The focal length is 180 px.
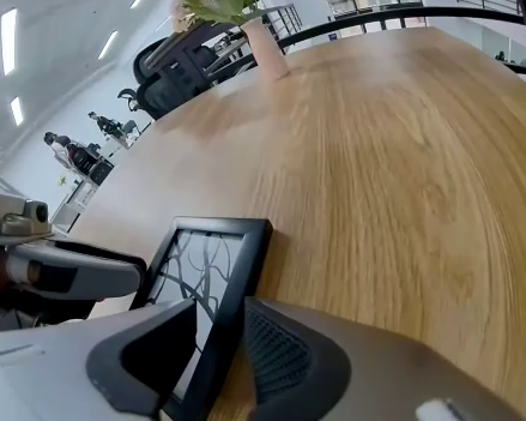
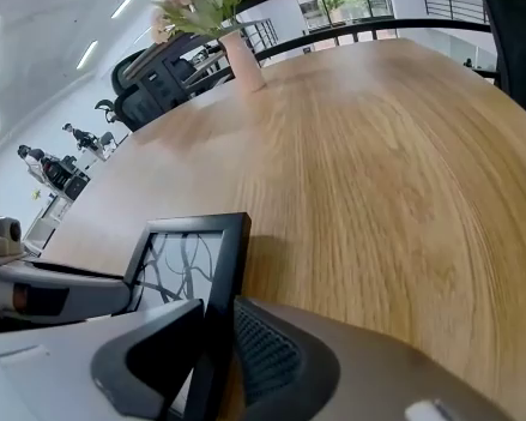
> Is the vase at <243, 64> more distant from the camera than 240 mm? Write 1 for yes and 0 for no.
1
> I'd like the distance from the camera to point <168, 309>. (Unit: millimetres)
79 mm
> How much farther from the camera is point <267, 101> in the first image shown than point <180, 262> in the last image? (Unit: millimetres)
169 mm
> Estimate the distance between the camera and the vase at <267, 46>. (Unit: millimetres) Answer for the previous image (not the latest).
292 mm
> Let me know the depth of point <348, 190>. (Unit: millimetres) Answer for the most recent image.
144 mm
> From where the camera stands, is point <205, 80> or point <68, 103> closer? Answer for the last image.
point <205, 80>
